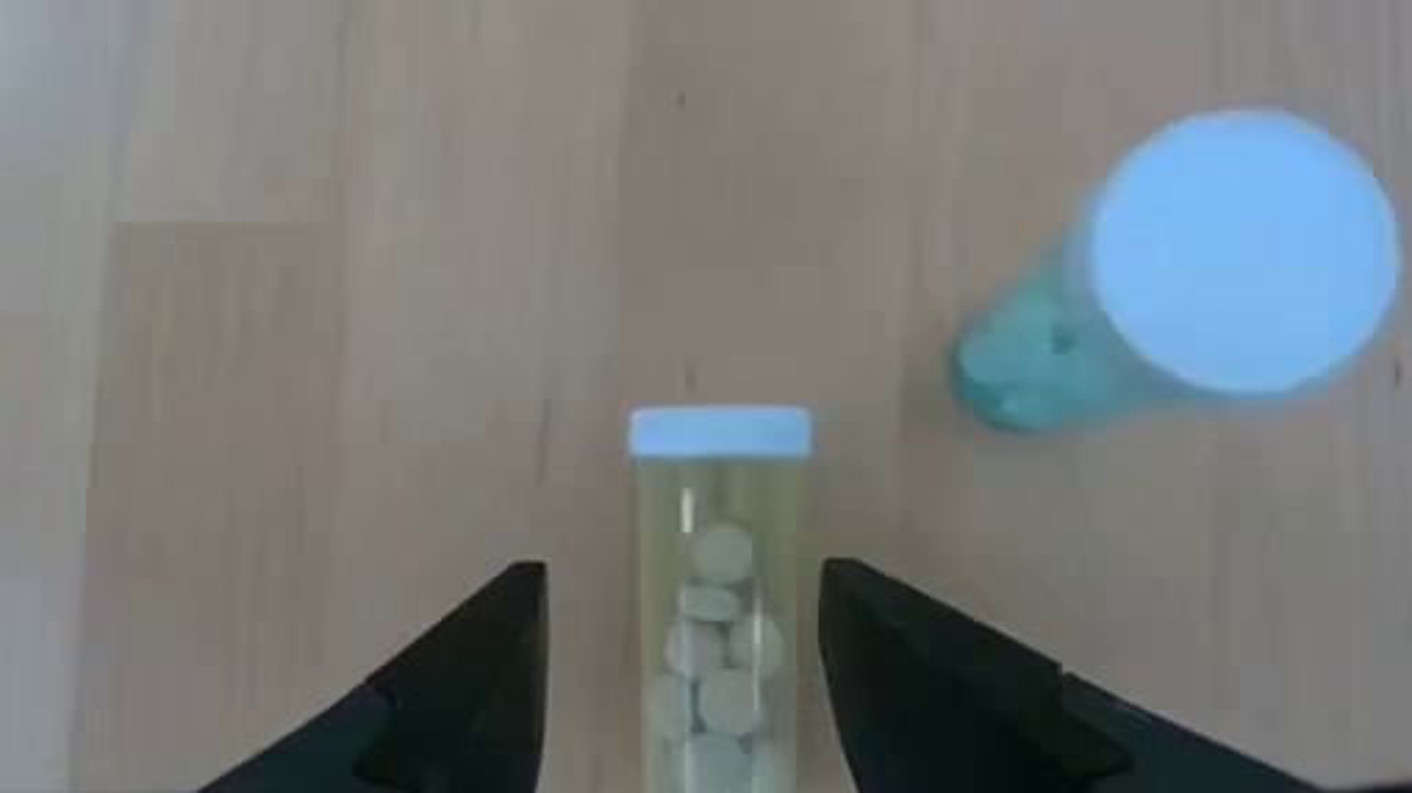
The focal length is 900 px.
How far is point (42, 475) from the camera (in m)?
0.162
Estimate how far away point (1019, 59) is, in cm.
14.2
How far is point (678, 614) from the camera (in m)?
0.143
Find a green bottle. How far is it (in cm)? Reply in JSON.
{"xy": [1174, 286], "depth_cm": 8.1}
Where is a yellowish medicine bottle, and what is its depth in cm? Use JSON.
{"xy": [722, 630], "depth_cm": 14.2}
